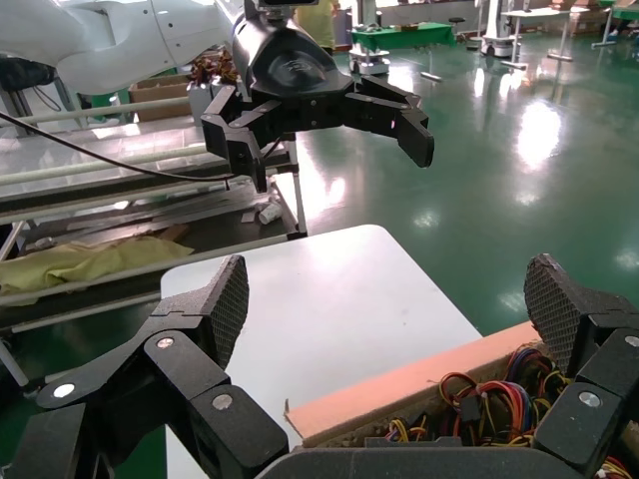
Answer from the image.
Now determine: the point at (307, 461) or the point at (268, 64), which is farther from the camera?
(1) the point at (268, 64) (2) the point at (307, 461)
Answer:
(1) the point at (268, 64)
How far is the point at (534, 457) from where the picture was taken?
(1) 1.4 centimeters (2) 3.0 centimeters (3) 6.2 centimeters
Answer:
(3) 6.2 centimeters
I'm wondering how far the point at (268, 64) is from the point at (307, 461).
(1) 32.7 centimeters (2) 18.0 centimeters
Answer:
(1) 32.7 centimeters
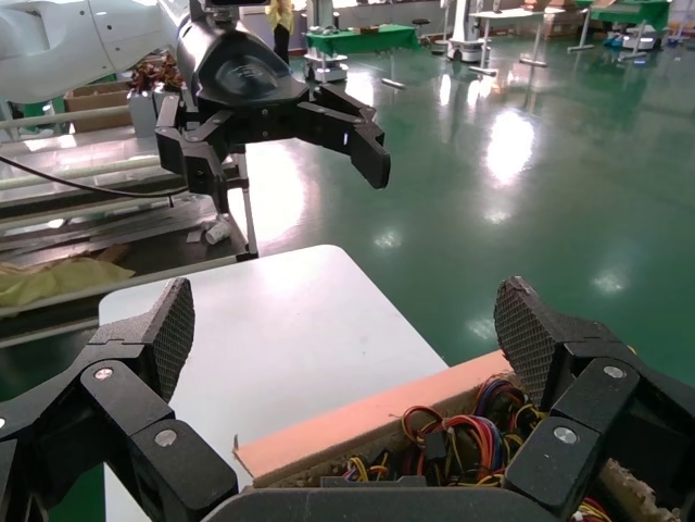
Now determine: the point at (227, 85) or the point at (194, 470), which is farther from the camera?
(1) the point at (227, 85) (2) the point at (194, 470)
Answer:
(1) the point at (227, 85)
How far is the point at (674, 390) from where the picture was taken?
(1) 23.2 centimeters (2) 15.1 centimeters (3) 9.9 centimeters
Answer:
(3) 9.9 centimeters
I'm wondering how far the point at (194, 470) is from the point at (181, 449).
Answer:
0.5 centimeters
